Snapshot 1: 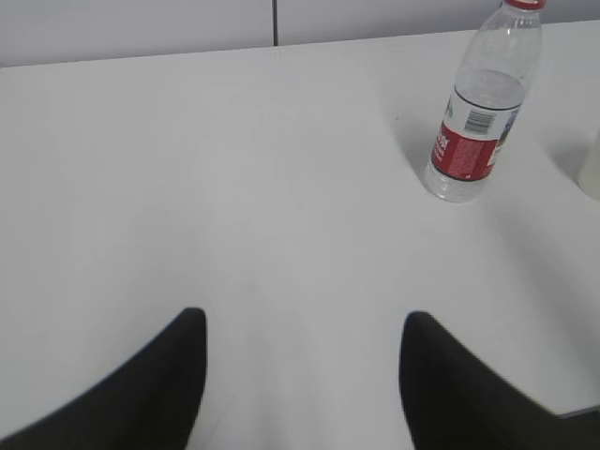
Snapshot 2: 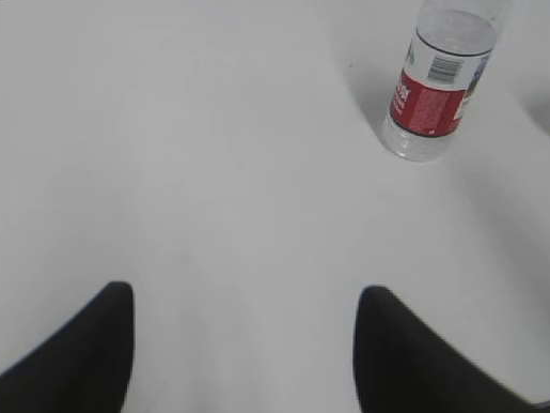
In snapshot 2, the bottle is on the right.
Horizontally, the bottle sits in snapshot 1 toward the right.
